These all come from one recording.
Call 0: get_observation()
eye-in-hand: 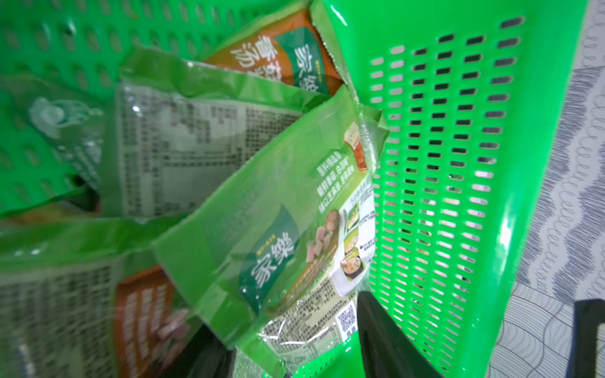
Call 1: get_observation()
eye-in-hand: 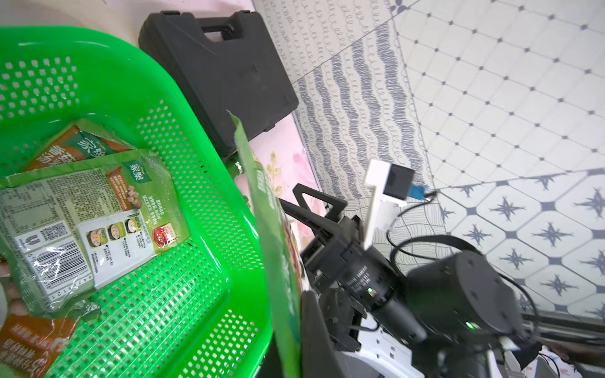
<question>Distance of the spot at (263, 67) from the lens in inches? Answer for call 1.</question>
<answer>15.7</answer>
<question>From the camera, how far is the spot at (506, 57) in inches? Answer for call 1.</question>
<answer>13.9</answer>
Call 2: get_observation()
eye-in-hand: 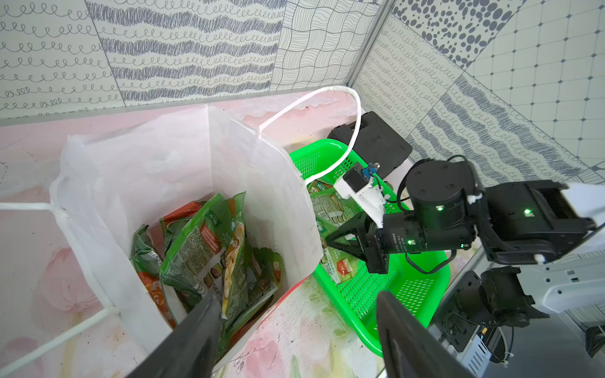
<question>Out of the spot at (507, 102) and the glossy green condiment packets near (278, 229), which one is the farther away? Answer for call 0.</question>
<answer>spot at (507, 102)</answer>
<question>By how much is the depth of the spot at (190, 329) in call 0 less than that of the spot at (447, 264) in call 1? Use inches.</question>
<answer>4.7</answer>
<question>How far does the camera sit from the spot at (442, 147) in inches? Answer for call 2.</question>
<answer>28.5</answer>
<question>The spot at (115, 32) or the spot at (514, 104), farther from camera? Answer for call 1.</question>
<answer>spot at (514, 104)</answer>
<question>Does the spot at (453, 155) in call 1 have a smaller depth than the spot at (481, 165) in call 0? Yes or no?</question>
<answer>no</answer>
